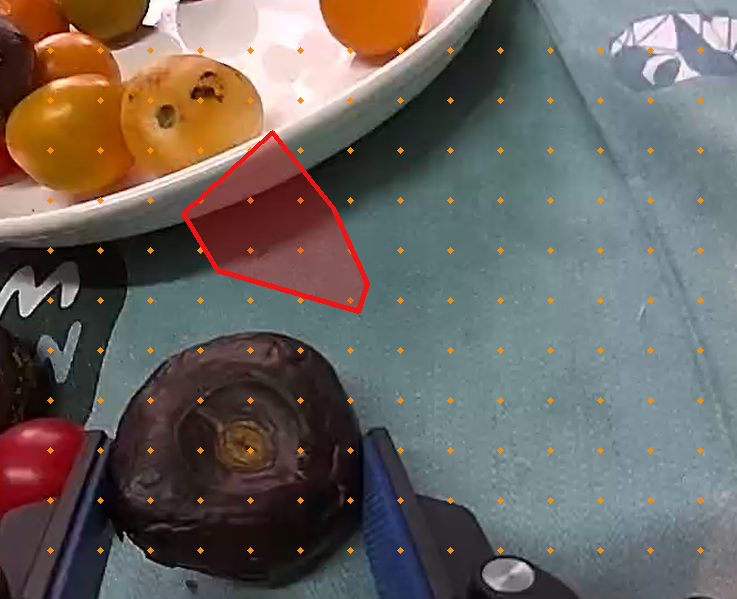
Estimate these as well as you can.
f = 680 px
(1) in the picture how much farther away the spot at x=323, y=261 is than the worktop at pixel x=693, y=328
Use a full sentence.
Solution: The depth of the spot at x=323, y=261 exceeds that of the worktop at pixel x=693, y=328 by 1.5 in.
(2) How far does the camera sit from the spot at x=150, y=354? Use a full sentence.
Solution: Judging by eye, the spot at x=150, y=354 is 6.4 in from the camera.
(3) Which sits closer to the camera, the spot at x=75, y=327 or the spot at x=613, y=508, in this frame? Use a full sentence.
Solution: Of the spot at x=75, y=327 and the spot at x=613, y=508, the one in front from the camera's view is the spot at x=613, y=508.
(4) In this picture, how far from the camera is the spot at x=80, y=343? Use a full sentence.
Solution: Judging by eye, the spot at x=80, y=343 is 6.7 in from the camera.
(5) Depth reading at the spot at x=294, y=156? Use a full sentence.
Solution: The camera depth at the spot at x=294, y=156 is 6.4 in.
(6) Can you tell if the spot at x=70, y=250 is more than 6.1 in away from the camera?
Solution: Yes
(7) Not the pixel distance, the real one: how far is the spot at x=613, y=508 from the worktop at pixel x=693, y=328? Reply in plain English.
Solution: Straight-line distance, the spot at x=613, y=508 to the worktop at pixel x=693, y=328: 1.7 in.
